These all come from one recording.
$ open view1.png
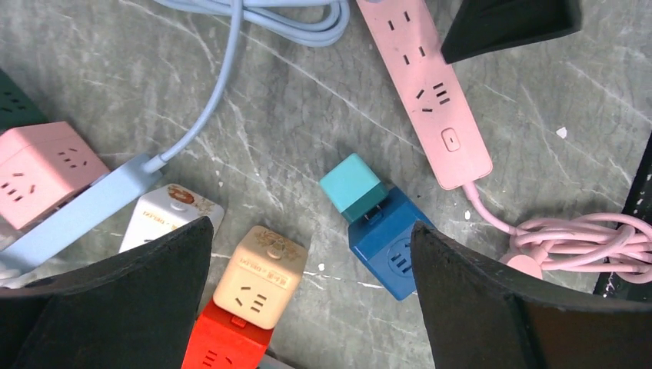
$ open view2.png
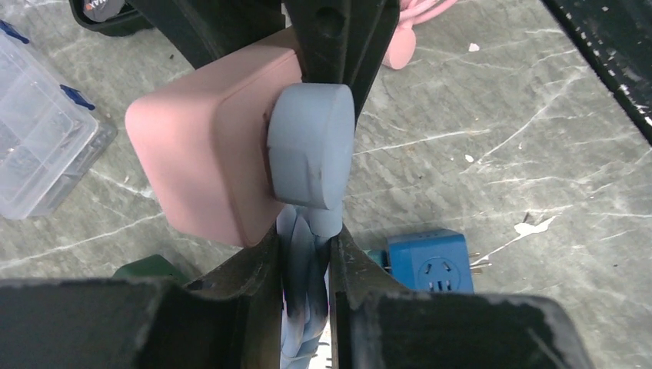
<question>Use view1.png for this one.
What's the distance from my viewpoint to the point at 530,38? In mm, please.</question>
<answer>184 mm</answer>
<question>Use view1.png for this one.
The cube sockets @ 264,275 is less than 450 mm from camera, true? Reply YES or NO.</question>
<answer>YES</answer>
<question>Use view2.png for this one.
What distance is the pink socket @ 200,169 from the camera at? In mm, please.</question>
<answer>77 mm</answer>
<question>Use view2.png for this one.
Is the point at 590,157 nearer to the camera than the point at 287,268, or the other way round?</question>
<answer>The point at 287,268</answer>
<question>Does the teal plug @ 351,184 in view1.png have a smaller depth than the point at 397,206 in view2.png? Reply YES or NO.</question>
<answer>YES</answer>
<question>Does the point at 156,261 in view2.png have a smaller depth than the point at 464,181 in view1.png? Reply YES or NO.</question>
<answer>NO</answer>
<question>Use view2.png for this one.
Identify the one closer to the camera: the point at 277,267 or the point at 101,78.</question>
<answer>The point at 277,267</answer>
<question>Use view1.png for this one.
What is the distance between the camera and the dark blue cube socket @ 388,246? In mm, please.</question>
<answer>245 mm</answer>
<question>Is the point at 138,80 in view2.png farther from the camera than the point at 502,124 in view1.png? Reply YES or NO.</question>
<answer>YES</answer>
